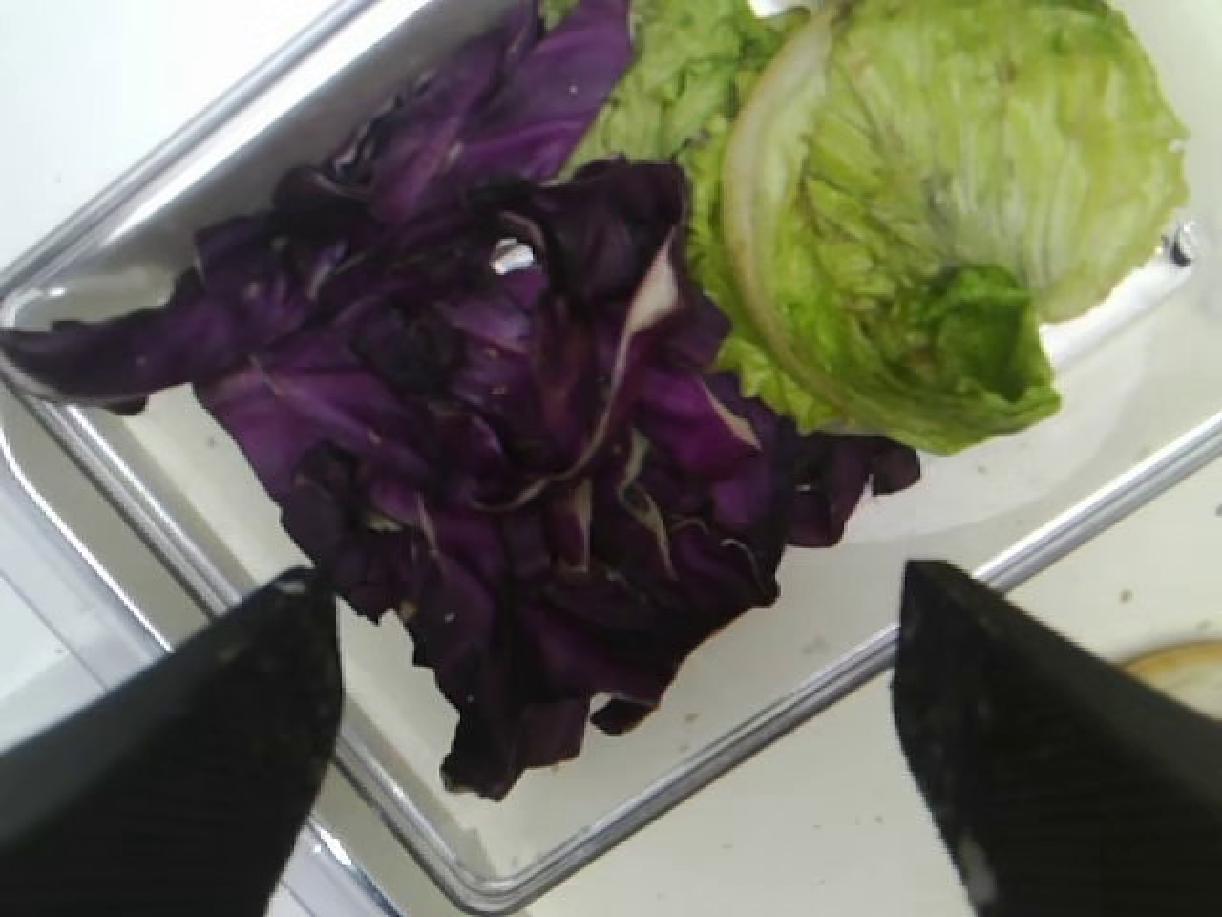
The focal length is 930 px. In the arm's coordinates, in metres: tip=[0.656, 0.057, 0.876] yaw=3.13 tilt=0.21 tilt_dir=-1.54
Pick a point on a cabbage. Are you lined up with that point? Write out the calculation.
Cabbage: at (518, 480)
Spot straight below the gripper: (618, 496)
Error right in the image: about -0.019 m
Error up in the image: about 0.006 m
Image right, in the arm's axes = (cos(yaw), sin(yaw)) = (cos(3.13), sin(3.13)) = (-1.000, 0.012)
Image up, in the arm's axes = (-sin(yaw), cos(yaw)) = (-0.012, -1.000)
Move = error right * image right + error up * image up = -0.019 * (-1.000, 0.012) + 0.006 * (-0.012, -1.000) = (0.019, -0.006) m
Goal = tip + move = (0.656, 0.057) + (0.019, -0.006) = (0.675, 0.051) m
Length of the move = sqrt(0.019^2 + (-0.006)^2) = 0.01992 m
Lined up (within 0.02 m)? 0.01992 < 0.02, so yes
